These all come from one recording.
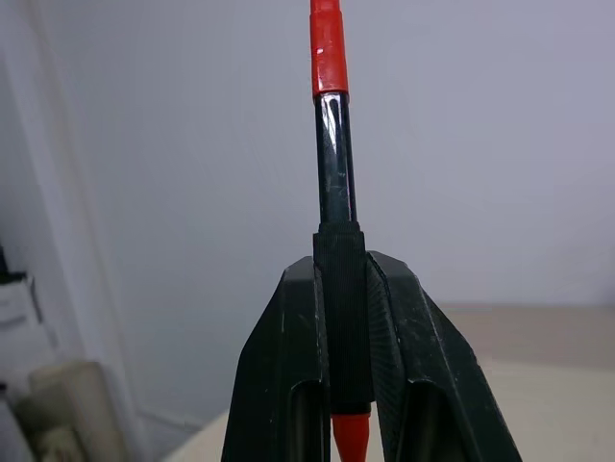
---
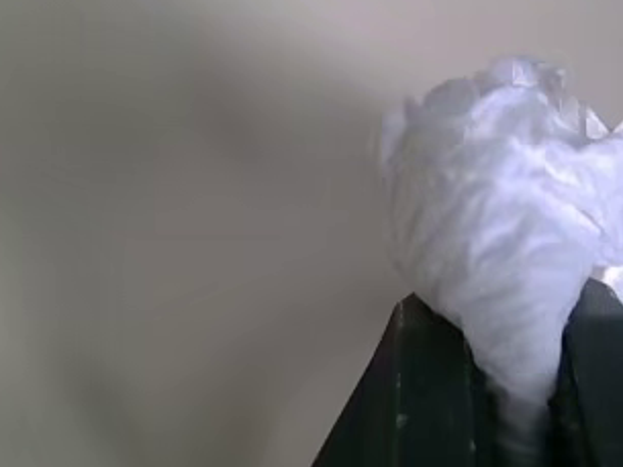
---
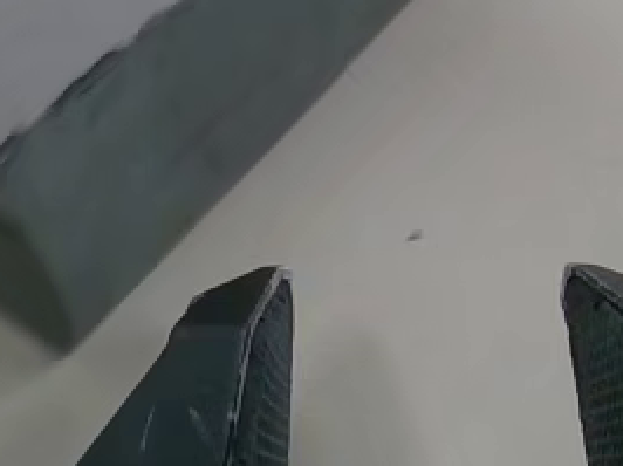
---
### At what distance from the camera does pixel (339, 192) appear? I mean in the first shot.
9.9 cm from the camera.

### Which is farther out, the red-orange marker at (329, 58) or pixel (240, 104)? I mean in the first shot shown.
pixel (240, 104)

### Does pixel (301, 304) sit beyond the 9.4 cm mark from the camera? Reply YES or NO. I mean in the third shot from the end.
NO.

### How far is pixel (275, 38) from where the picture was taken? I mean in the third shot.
Roughly 15.0 cm.

